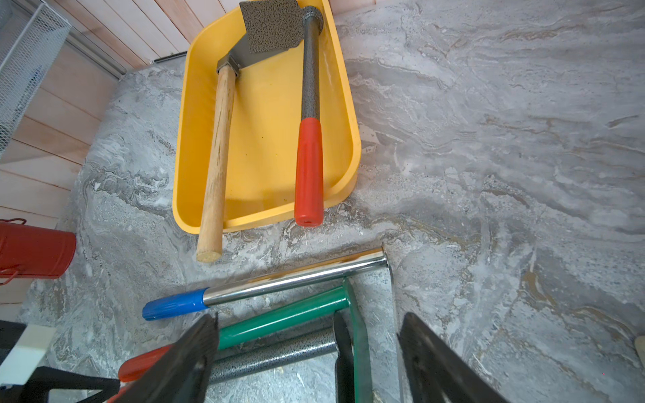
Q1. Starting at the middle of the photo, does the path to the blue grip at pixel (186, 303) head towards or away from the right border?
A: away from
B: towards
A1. A

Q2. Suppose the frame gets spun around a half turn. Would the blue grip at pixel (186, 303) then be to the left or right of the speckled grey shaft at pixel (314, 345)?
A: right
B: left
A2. A

